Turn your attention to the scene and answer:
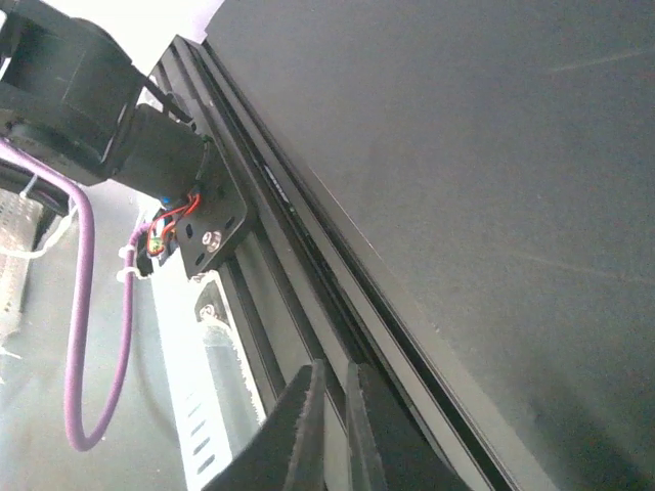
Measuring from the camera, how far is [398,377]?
16.9cm

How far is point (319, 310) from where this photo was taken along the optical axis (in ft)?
0.676

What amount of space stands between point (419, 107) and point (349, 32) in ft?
0.349

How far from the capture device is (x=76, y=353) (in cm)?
18.9

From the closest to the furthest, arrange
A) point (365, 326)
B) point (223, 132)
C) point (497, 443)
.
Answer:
point (497, 443)
point (365, 326)
point (223, 132)

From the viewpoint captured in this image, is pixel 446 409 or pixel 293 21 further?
pixel 293 21

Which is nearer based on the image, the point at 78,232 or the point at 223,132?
the point at 223,132

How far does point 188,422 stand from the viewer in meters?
0.243

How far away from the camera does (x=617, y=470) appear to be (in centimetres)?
11.4

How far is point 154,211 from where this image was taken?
0.379 metres

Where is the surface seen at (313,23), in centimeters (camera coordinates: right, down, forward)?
(-0.8, -17.7, 31.5)

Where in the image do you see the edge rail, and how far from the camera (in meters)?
[308, 266], 0.226 meters

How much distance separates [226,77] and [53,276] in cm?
35.9

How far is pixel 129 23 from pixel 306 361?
52.6cm

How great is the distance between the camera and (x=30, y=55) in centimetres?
21.4

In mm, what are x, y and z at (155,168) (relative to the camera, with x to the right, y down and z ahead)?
(-121, -56, 286)

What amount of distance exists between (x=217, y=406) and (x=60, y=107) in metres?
0.192

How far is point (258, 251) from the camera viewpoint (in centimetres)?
25.6
